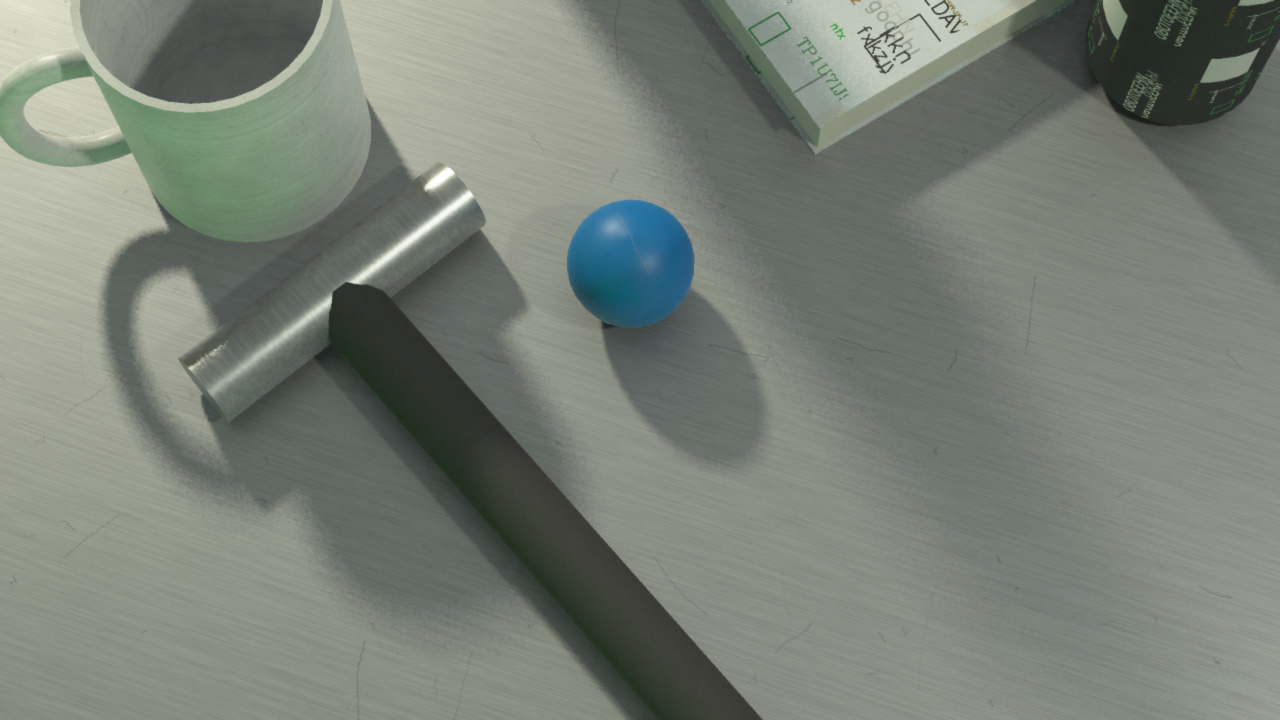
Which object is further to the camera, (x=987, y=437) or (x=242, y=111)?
(x=987, y=437)

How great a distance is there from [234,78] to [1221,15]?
13.34 inches

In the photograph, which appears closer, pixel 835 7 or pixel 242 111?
pixel 242 111

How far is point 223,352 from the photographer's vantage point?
721mm

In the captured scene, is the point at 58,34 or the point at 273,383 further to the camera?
the point at 58,34

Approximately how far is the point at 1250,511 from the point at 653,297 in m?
0.21

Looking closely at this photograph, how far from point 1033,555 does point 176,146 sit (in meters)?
0.31

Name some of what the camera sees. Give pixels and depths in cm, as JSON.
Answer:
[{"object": "mug", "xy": [220, 148], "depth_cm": 69.5}]

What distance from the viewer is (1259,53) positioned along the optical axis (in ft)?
2.40

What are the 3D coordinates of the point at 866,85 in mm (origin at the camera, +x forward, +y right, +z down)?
(760, 78, -95)

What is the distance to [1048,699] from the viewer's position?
705 millimetres

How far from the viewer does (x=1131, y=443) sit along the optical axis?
736 mm

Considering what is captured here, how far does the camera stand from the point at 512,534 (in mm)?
704

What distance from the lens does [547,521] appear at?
0.70m

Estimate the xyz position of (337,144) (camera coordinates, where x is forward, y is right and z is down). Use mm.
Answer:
(736, -101, -72)

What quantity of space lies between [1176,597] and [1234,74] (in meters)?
0.18

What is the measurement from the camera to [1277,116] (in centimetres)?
77.8

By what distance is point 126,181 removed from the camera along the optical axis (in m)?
0.77
